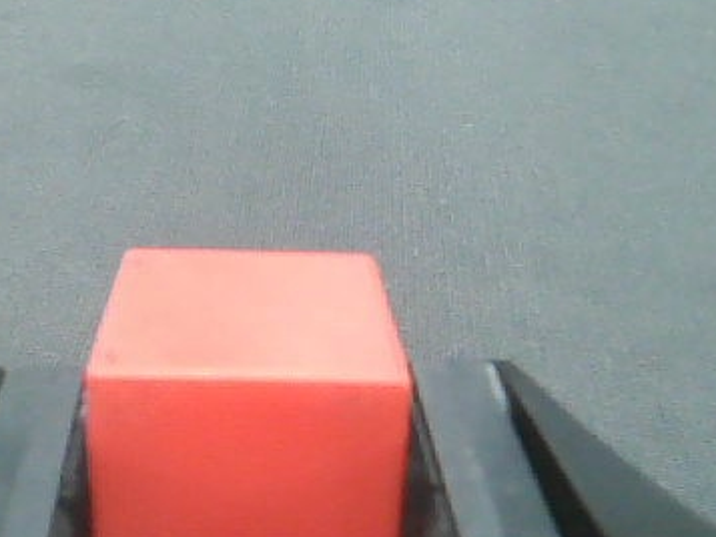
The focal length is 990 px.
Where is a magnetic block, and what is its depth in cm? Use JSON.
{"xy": [249, 385], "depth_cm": 10.5}
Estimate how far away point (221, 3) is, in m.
0.704
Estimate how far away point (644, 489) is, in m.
0.090
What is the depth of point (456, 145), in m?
0.558
